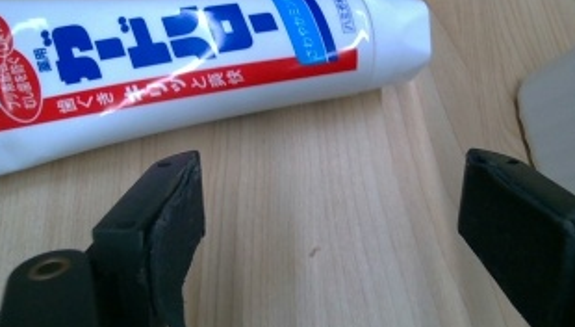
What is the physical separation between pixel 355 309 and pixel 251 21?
0.106 meters

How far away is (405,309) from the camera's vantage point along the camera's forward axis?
5.95 inches

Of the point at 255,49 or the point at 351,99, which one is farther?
the point at 351,99

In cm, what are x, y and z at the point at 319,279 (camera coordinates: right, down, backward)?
(1.2, 4.1, -14.5)

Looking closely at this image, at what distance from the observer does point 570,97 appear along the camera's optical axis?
0.159 m

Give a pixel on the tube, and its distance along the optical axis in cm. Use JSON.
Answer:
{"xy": [184, 64], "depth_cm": 12.4}

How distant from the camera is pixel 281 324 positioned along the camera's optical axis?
5.42 inches

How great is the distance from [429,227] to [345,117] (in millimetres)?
56

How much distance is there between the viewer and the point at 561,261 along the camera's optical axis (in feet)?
0.217

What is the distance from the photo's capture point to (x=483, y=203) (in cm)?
8.7

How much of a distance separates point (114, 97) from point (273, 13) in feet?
0.184

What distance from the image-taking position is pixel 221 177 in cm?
14.6

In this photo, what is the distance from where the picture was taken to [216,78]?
12.5cm

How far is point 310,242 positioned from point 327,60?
2.56 inches

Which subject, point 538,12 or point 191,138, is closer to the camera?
point 191,138

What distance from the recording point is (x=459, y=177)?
0.573 ft

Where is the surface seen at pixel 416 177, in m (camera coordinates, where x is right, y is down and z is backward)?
(0.054, 0.006, -0.168)

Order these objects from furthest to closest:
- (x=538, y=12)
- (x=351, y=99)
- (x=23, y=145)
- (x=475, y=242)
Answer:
1. (x=538, y=12)
2. (x=351, y=99)
3. (x=23, y=145)
4. (x=475, y=242)
